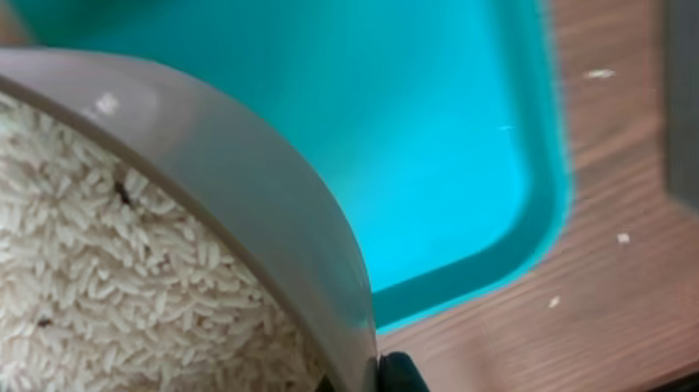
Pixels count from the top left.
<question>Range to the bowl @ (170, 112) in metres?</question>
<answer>0.085</answer>
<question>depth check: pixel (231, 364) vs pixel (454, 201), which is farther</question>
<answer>pixel (454, 201)</answer>
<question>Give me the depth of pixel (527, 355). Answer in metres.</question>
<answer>0.320</answer>
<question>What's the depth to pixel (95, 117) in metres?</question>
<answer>0.067</answer>
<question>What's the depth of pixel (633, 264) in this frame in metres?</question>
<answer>0.295</answer>
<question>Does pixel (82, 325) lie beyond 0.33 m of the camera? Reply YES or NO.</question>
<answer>NO.</answer>
